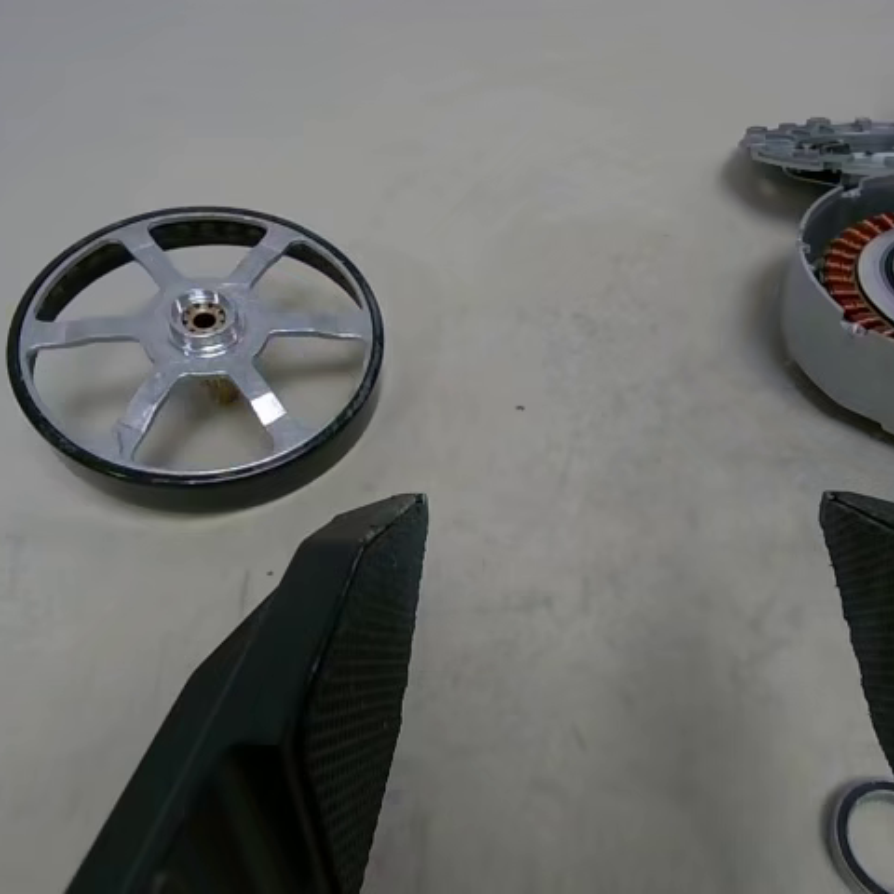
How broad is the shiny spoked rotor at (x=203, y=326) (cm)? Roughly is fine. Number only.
7
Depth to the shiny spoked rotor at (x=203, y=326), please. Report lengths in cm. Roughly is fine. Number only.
15
